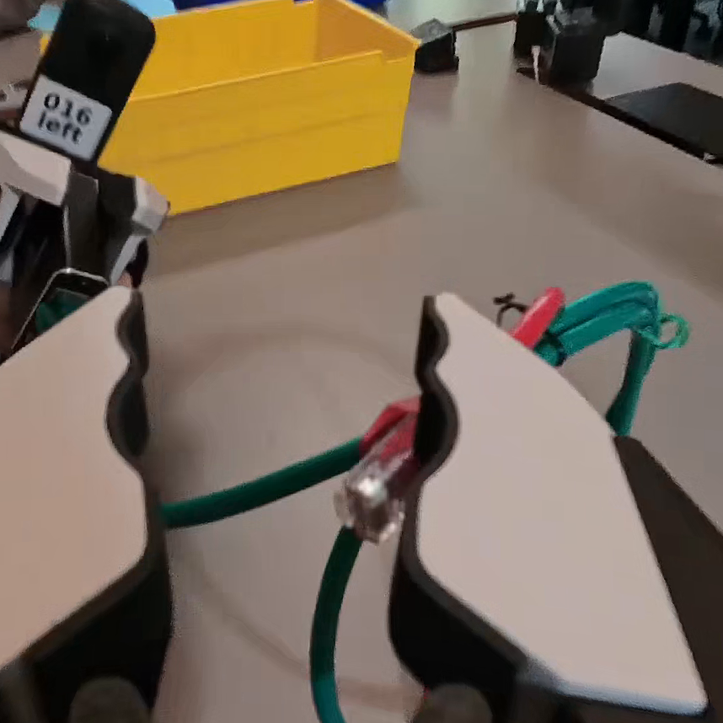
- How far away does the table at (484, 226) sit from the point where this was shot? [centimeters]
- 51.9 centimeters.
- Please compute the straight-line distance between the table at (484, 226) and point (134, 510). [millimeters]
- 471 millimeters.
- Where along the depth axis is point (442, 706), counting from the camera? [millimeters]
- 63 millimeters.
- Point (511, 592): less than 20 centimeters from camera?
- Yes.
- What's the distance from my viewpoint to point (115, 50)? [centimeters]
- 32.0 centimeters.
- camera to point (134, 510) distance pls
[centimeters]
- 7.8 centimeters.
